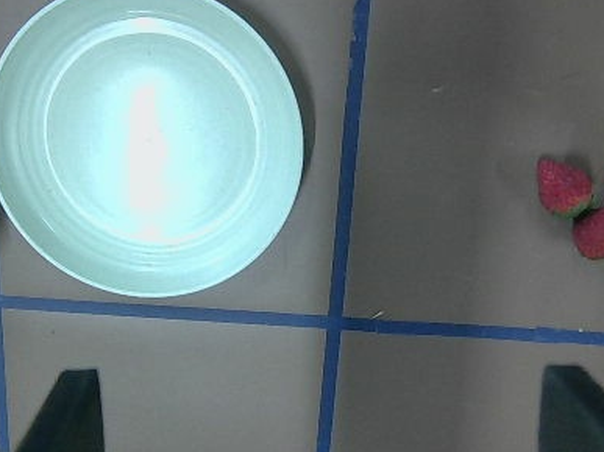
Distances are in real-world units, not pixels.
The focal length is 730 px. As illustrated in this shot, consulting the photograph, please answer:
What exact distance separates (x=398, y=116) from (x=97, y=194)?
20.0cm

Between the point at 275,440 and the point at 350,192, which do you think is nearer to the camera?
the point at 350,192

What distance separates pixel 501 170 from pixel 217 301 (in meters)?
0.208

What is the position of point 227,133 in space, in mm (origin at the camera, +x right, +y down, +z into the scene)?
(-47, -59, 459)

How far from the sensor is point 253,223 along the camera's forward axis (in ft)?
1.532

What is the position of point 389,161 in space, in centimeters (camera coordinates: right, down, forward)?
(5.6, -4.2, 47.3)

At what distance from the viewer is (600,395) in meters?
0.131

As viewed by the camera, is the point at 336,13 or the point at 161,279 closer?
the point at 336,13

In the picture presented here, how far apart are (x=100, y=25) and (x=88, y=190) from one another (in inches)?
4.20

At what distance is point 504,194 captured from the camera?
1.576 feet

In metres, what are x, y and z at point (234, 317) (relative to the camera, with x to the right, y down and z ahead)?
(-0.047, 0.063, 0.509)

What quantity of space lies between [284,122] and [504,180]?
148 mm

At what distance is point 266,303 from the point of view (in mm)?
505

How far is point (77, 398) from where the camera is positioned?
12.8 centimetres

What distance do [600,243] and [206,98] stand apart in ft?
0.860

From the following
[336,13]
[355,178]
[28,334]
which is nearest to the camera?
[336,13]

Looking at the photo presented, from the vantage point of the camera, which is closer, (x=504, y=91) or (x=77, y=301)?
(x=504, y=91)

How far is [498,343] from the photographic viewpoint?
1.690 ft

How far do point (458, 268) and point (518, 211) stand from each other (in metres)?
0.055

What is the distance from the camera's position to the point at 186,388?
52.8 cm

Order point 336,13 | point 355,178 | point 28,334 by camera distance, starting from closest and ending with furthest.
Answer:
point 336,13
point 355,178
point 28,334

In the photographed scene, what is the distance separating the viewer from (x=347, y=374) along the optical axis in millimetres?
523

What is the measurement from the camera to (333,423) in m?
0.536
